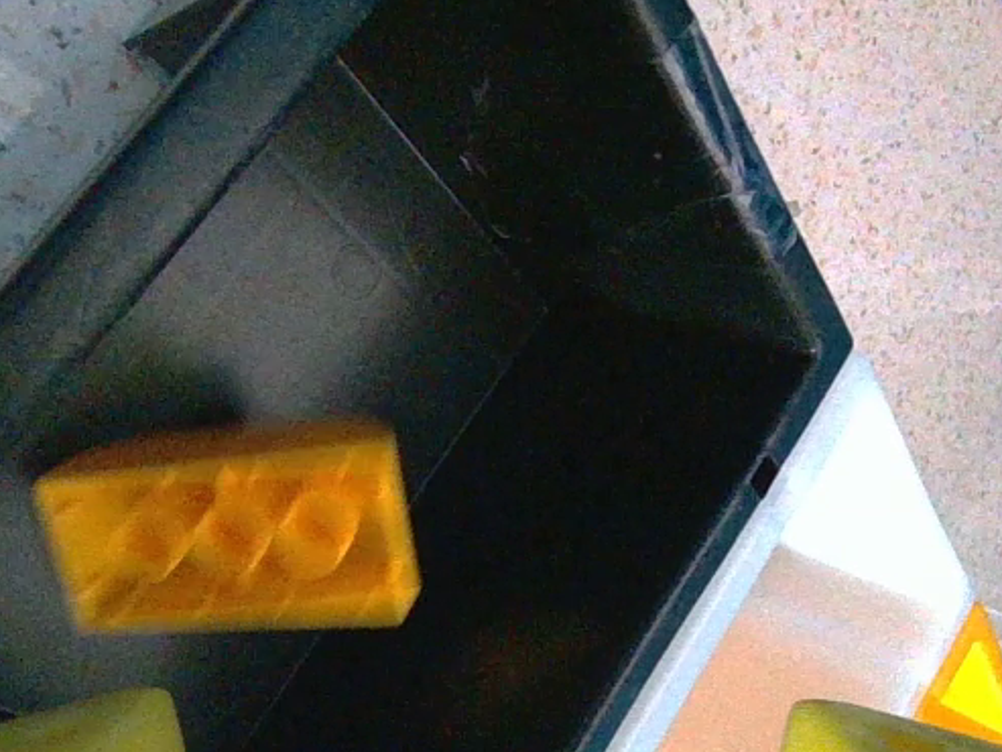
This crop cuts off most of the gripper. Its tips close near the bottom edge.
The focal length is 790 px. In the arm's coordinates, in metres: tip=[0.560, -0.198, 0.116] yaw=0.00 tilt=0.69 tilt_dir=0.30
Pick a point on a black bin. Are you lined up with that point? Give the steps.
Black bin: at (631, 366)
Spot straight below the gripper: (295, 587)
Gap right in the picture: about 0.085 m
Gap up in the picture: about 0.026 m
Picture right, in the arm's axes = (cos(yaw), sin(yaw)) = (cos(0.00), sin(0.00)) = (1.000, 0.000)
Picture up, in the arm's axes = (-sin(yaw), cos(yaw)) = (0.000, 1.000)
Move = gap right * picture right + gap up * picture up = 0.085 * (1.000, 0.000) + 0.026 * (0.000, 1.000) = (0.085, 0.026) m
Target = tip + move = (0.560, -0.198) + (0.085, 0.026) = (0.645, -0.172) m
Distance to move = sqrt(0.085^2 + 0.026^2) = 0.089 m
Lined up (within 0.02 m)? 0.089 >= 0.02, so no
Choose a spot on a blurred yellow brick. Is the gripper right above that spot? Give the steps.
Blurred yellow brick: at (230, 525)
Spot straight below the gripper: (295, 587)
Gap right in the picture: about -0.008 m
Gap up in the picture: about 0.010 m
Picture right, in the arm's axes = (cos(yaw), sin(yaw)) = (cos(0.00), sin(0.00)) = (1.000, 0.000)
Picture up, in the arm's axes = (-sin(yaw), cos(yaw)) = (0.000, 1.000)
Move = gap right * picture right + gap up * picture up = -0.008 * (1.000, 0.000) + 0.010 * (0.000, 1.000) = (-0.008, 0.010) m
Target = tip + move = (0.560, -0.198) + (-0.008, 0.010) = (0.552, -0.188) m
Distance to move = sqrt((-0.008)^2 + 0.010^2) = 0.013 m
Lined up (within 0.02 m)? 0.013 < 0.02, so yes
